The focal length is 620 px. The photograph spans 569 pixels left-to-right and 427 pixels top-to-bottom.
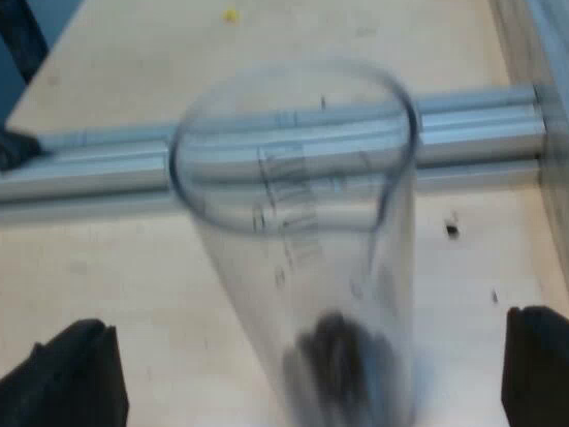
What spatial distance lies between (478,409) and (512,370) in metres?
0.09

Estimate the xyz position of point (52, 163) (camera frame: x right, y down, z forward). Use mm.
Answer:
(-102, -22, 280)

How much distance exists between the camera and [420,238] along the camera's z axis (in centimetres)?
24.6

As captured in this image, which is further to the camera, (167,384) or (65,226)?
(65,226)

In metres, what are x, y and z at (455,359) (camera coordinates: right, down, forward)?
(0.057, 0.048, 0.206)

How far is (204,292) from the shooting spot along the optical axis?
0.809ft

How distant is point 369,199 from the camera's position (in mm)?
266

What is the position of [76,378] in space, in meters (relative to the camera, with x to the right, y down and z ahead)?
(-0.033, 0.027, 0.101)

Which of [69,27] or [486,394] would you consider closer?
[486,394]

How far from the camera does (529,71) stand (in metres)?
0.26

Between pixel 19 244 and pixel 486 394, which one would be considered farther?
pixel 19 244

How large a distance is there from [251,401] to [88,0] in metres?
0.35

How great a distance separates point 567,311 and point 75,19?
372 mm

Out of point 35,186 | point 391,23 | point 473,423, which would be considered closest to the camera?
point 473,423

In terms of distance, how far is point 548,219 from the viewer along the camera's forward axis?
240 millimetres

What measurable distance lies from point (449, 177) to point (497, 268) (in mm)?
45

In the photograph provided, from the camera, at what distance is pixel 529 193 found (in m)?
0.25

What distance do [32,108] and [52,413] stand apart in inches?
12.17

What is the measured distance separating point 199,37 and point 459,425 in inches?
11.28

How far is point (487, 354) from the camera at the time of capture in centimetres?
20.5

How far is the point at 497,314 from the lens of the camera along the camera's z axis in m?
0.21

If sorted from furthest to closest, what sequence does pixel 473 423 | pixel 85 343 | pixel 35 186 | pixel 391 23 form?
1. pixel 391 23
2. pixel 35 186
3. pixel 473 423
4. pixel 85 343

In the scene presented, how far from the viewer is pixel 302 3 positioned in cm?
40.0
